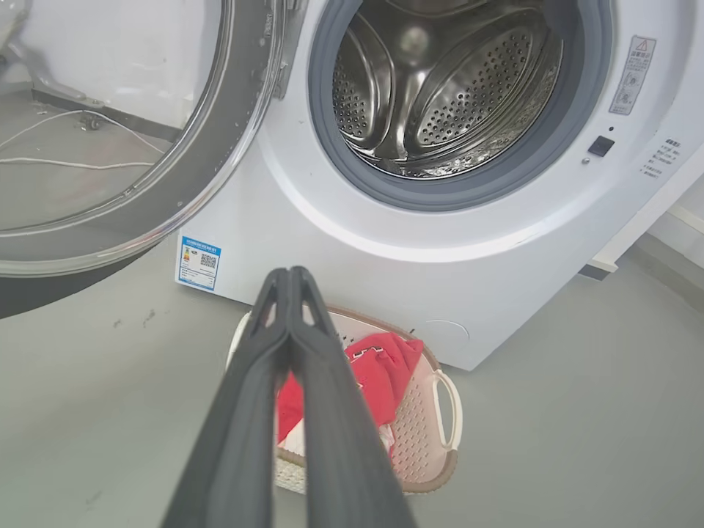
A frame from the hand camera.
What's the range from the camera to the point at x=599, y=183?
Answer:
Approx. 501 mm.
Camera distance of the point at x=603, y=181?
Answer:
Approx. 497 mm.
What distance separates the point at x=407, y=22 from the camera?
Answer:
Approx. 708 mm.
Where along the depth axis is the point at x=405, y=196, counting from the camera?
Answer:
Approx. 531 mm.
